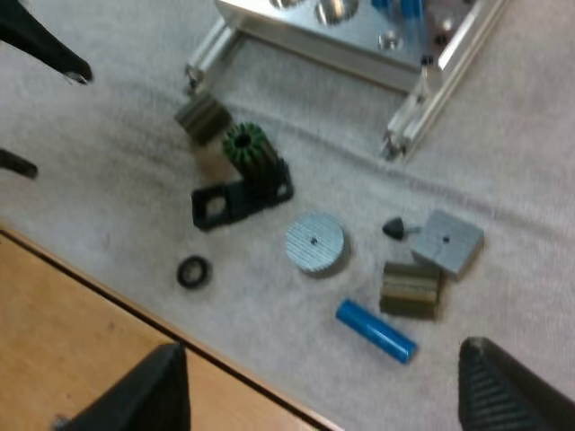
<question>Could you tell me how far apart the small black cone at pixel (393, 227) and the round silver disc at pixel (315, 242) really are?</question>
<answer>Approximately 65 millimeters</answer>
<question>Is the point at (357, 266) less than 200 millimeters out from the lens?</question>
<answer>No</answer>
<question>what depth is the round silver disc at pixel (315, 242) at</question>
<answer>Approximately 439 millimeters</answer>
